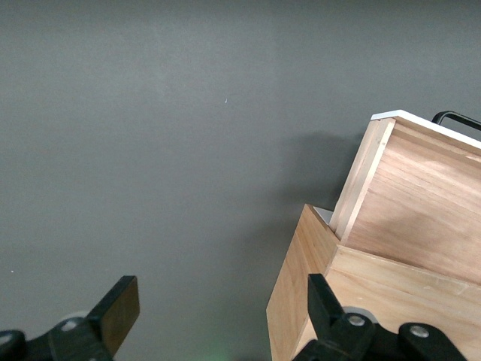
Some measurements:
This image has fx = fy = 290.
Looking down the gripper's axis, how far ahead of the tips is the black bar handle, in meters?
That'd be 0.261 metres.
wrist view, fingers at the black bar handle, up or down?
Shift up.
how far sideways is the black bar handle from the tool tip
[meters]
About 0.305 metres to the right, I think.
